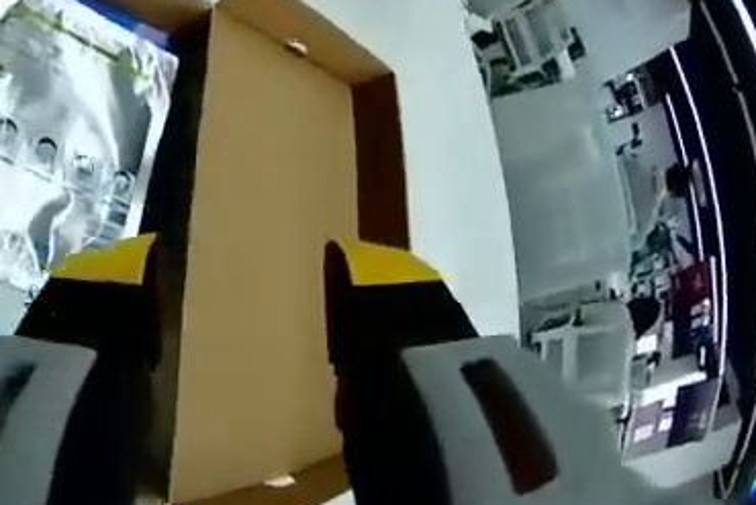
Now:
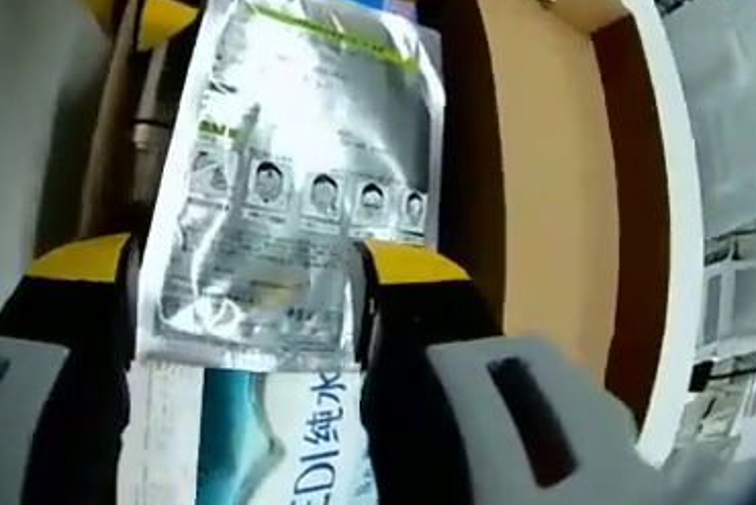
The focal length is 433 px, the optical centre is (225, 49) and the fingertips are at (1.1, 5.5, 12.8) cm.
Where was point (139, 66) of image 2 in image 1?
out of view
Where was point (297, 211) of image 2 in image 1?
[23, 159]
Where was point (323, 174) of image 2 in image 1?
[47, 138]
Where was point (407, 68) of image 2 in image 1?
[138, 78]
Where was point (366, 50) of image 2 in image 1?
[103, 56]
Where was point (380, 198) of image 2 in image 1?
[91, 167]
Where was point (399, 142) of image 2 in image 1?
[117, 129]
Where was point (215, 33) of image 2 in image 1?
out of view
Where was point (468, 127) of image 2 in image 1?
[189, 136]
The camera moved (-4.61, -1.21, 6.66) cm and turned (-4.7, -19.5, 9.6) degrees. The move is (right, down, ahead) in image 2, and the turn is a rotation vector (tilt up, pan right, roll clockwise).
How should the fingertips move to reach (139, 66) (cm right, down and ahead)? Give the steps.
In image 1: out of view, so can't triangulate
Depth ≈ 19.8 cm
Right of the camera = (x − centre x) × depth ÷ focal length = (139 − 225) × 19.8 ÷ 433 = -3.9 cm
Down from the camera = (y − centre y) × depth ÷ focal length = (66 − 49) × 19.8 ÷ 433 = 0.8 cm
From the fingertips = (right, down, depth) − fingertips = (-3.9, 0.8, 19.8) − (1.1, 5.5, 12.8) = (-5.0, -4.7, 7.0) cm
Between the fingers? no
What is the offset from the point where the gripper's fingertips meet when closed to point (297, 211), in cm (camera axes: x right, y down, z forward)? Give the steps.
In image 1: (23, 159)
Lens distortion: too large to triangulate
Depth ≈ 14.7 cm
Right of the camera ≈ 2.6 cm
Down from the camera ≈ 5.9 cm
From the fingertips = (right, down, depth) − fingertips = (2.6, 5.9, 14.7) − (1.1, 5.5, 12.8) = (1.5, 0.4, 1.9) cm
Between the fingers? no
